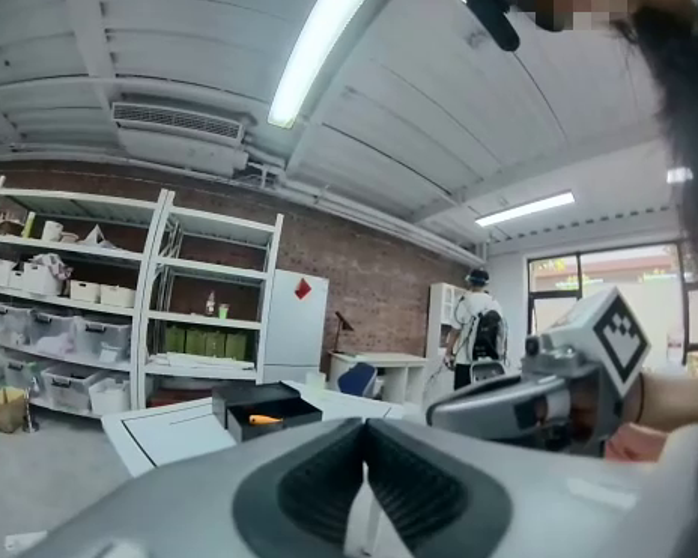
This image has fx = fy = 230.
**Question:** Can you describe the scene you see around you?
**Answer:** I'm in a workroom with a brick wall, a pale ceiling with strip lights, and white shelves holding bins and other items. In front of me is a white table with a black box on it, and another gripper is at the right. Further back, a person wearing a backpack stands near a desk and large windows.

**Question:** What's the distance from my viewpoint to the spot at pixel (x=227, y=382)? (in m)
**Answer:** 2.03

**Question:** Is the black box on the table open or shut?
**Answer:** The black box is open.

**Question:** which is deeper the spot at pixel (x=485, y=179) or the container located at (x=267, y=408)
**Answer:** spot at pixel (x=485, y=179)

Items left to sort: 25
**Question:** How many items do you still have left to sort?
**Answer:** 25 items

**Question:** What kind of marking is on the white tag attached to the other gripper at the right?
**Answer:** A black-and-white square marker pattern

